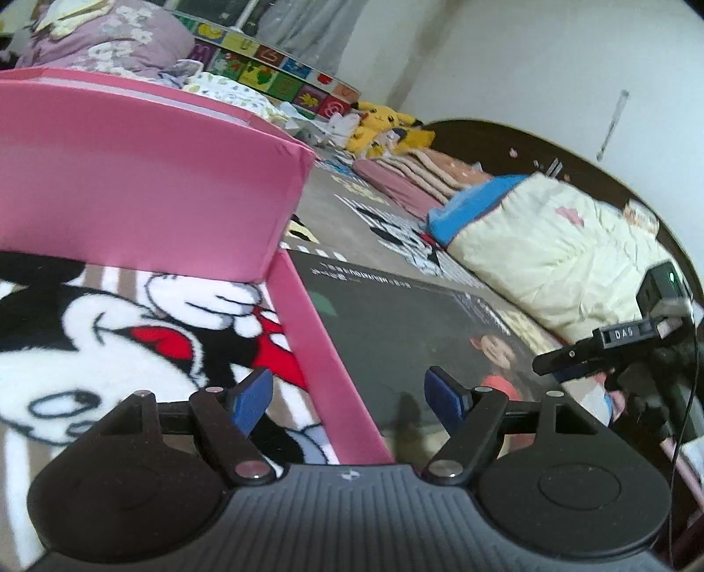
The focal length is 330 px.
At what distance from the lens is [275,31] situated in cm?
126.0

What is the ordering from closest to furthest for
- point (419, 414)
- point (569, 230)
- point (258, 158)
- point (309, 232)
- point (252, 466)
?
point (252, 466) → point (419, 414) → point (258, 158) → point (309, 232) → point (569, 230)

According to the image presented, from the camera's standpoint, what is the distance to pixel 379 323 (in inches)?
8.75

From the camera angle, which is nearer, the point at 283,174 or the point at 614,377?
the point at 283,174

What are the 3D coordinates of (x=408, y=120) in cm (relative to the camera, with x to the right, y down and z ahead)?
(35.6, -103.3, 176.2)

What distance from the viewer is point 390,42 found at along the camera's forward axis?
1.620 meters

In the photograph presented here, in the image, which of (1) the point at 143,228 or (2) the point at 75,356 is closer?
(2) the point at 75,356

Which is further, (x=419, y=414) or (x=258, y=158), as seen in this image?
(x=258, y=158)

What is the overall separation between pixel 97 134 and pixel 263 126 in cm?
19.6

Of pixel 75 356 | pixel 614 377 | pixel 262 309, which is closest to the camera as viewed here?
pixel 75 356

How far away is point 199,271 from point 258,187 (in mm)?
73

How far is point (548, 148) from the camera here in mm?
1148

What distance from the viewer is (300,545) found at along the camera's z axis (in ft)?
0.133

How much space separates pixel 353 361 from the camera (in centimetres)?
17.5

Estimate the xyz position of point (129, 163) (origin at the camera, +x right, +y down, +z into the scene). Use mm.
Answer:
(-126, -74, 147)

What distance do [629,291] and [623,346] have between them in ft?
1.697

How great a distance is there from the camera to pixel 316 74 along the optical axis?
5.015 ft

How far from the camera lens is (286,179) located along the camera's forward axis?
20.6cm

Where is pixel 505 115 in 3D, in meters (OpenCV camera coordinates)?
(0.782, -0.892, 1.339)

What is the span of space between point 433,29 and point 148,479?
249.2cm

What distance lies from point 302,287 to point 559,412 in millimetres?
168

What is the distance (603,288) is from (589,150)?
92.4 centimetres

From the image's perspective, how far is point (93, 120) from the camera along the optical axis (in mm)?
119
